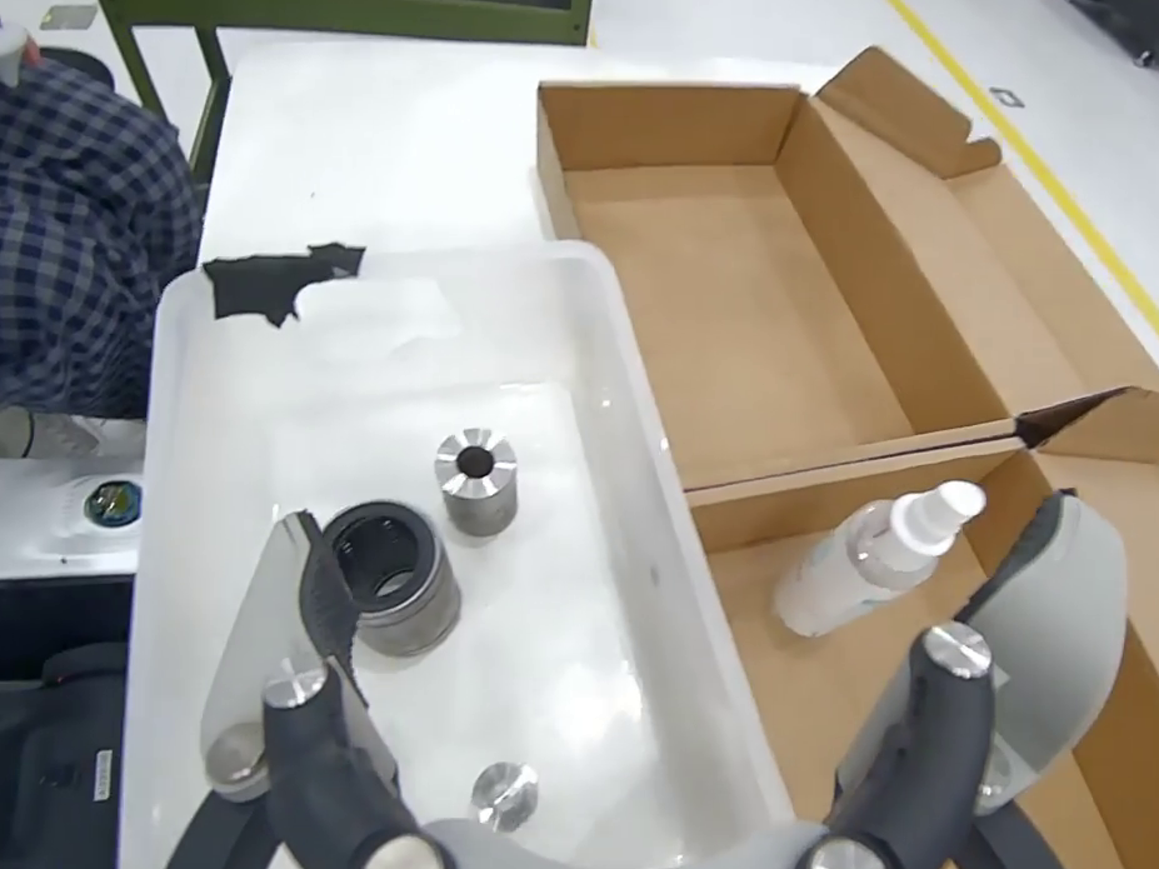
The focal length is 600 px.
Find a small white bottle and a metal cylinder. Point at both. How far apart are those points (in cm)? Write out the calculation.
Small white bottle: pixel (887, 545), depth ≈ 22.9 cm
Metal cylinder: pixel (475, 463), depth ≈ 29.0 cm
Gap across the image ≈ 18.0 cm
Depth gap = 29.0 - 22.9 = 6.1 cm
Distance = √(gap across the image² + depth gap²) = √(18.0² + 6.1²) = 19.0 cm
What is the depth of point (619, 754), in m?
0.28
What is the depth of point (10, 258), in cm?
41.9
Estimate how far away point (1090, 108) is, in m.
1.92
